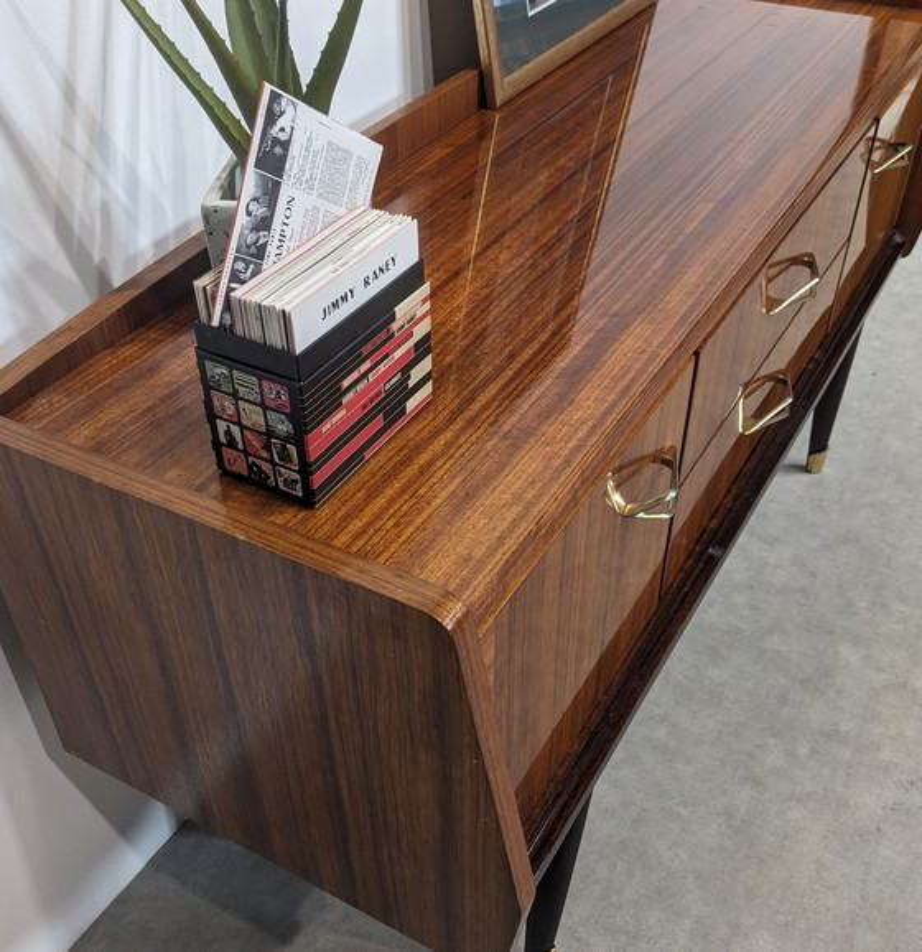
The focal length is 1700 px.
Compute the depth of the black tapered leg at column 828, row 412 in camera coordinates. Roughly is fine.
2.2 meters
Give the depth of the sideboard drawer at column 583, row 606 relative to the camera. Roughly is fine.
1.3 meters
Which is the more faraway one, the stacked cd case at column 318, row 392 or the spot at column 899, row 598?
the spot at column 899, row 598
